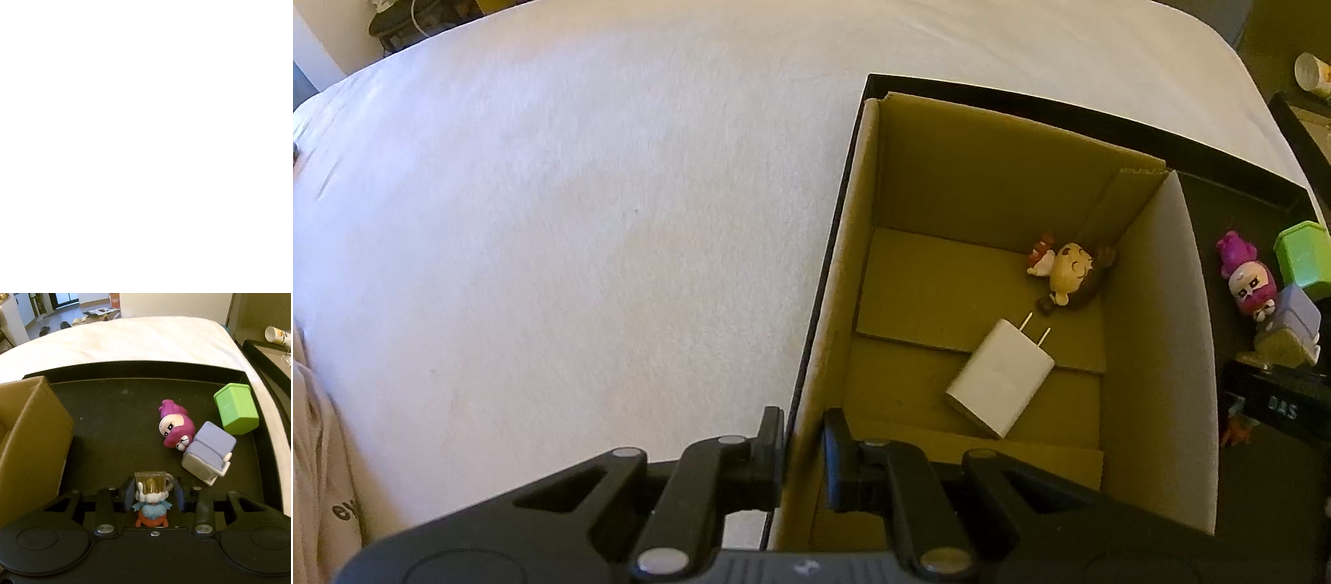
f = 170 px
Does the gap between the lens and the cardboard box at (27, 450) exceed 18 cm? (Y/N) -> N.
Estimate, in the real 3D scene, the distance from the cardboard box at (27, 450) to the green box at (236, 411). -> 21.0 cm.
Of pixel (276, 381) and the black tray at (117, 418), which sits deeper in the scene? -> Pixel (276, 381).
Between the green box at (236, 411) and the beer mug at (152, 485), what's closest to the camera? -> The beer mug.
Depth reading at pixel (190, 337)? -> 31.9 cm.
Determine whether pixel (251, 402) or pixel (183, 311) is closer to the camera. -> Pixel (251, 402).
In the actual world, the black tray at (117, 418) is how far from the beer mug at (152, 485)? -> 12.3 cm.
